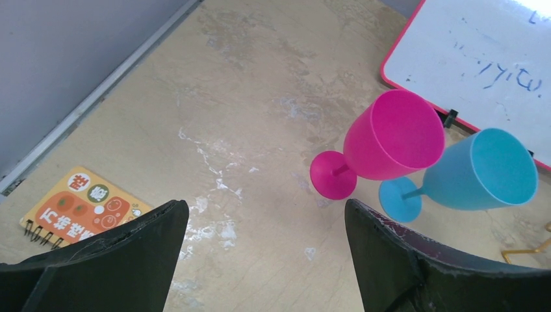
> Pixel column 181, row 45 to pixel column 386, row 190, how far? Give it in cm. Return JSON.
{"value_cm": 38.2}
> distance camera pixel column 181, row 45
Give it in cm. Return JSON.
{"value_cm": 42.2}
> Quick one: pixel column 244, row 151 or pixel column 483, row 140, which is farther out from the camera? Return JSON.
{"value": "pixel column 244, row 151"}
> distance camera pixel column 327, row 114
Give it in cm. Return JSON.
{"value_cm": 44.7}
